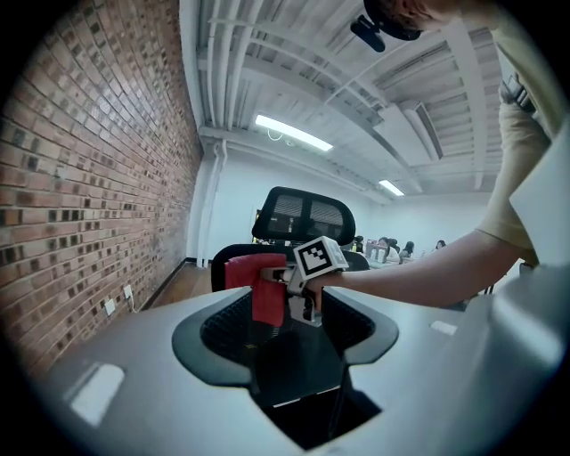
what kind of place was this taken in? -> an indoor office-like room
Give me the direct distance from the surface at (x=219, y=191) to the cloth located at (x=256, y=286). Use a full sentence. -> A straight line from the surface at (x=219, y=191) to the cloth located at (x=256, y=286) would be 2.667 m long.
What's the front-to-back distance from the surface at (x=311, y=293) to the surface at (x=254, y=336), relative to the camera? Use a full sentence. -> Depth-wise, the surface at (x=254, y=336) exceeds the surface at (x=311, y=293) by 0.048 m.
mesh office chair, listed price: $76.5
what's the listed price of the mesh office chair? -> the listed price is $76.5.
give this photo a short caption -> reaching across a desk in a brick-walled office
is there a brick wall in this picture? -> yes, there's a brick wall on the left side.
